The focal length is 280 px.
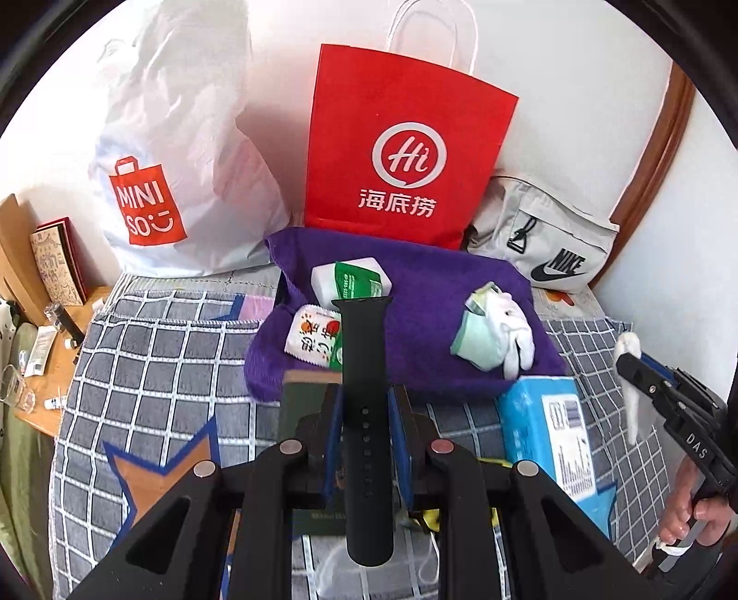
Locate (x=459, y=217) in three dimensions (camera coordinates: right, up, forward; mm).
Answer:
(128, 139, 350)

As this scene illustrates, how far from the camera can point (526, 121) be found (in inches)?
13.04

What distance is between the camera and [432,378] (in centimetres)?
28.7

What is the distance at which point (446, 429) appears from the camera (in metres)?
0.256

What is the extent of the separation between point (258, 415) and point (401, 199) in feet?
0.943

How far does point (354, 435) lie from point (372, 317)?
0.189 ft

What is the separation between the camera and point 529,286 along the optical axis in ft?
1.203

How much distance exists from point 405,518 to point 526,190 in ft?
1.419

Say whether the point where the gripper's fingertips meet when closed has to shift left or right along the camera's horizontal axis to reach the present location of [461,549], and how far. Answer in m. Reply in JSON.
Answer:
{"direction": "right", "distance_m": 0.020}

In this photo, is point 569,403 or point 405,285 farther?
point 405,285

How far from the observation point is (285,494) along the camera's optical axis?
0.062m

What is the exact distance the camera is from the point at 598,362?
1.194 ft

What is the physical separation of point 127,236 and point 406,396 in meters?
0.333

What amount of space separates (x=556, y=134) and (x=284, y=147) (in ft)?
1.552

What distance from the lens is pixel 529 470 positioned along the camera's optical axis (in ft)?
0.210

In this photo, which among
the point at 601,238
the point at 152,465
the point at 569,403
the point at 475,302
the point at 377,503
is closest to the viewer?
the point at 377,503

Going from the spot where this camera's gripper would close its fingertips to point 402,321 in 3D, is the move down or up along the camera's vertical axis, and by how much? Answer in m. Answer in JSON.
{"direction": "up", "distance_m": 0.034}

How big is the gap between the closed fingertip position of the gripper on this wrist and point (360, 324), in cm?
3.4

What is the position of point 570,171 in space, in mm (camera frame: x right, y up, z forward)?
(416, 302, 402)

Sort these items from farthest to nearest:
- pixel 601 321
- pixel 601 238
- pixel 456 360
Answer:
1. pixel 601 321
2. pixel 601 238
3. pixel 456 360

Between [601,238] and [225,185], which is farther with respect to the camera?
[601,238]

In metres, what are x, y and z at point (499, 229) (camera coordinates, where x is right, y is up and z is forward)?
(0.206, 0.140, 0.384)

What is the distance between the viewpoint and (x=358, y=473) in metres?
0.109

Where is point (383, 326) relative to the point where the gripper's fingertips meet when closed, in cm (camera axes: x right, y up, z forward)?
(0.9, 3.2, 0.9)

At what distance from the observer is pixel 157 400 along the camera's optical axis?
8.43 inches

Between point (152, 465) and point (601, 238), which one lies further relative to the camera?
point (601, 238)

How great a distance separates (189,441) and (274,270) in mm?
227
